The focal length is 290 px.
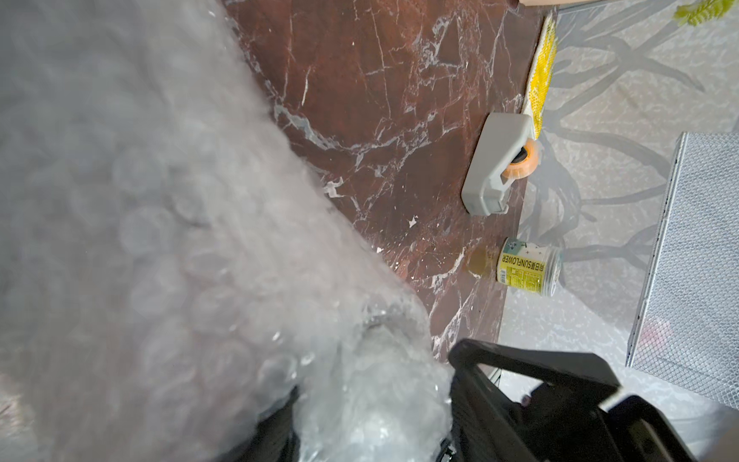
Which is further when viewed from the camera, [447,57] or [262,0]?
[447,57]

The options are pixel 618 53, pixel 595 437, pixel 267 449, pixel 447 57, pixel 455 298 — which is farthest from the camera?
pixel 618 53

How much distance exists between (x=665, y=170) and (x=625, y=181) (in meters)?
0.055

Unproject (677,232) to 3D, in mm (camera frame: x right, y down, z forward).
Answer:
(495, 1, 446)

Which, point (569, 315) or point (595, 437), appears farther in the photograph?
point (569, 315)

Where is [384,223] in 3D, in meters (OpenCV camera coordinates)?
(0.012, -0.006, 0.234)

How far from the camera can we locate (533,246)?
492 mm

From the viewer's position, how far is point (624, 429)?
0.143 meters

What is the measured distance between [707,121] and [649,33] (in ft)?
0.569

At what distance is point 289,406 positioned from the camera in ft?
0.268

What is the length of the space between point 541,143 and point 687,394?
496mm

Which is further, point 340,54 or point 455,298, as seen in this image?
point 455,298

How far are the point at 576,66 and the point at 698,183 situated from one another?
0.288 m

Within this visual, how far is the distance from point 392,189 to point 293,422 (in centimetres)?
17.8

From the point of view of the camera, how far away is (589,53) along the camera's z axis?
0.541 meters

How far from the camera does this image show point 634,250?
521 mm

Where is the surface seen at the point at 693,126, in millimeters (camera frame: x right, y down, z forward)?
(543, -163, 459)

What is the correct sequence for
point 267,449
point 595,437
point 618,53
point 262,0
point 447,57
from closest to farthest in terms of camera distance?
point 267,449
point 262,0
point 595,437
point 447,57
point 618,53

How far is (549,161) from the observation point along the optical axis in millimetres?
598

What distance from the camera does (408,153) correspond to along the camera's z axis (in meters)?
0.241

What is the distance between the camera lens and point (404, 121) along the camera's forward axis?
22.8 cm

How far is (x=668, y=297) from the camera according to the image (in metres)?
0.437

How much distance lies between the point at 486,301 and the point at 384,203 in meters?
0.362
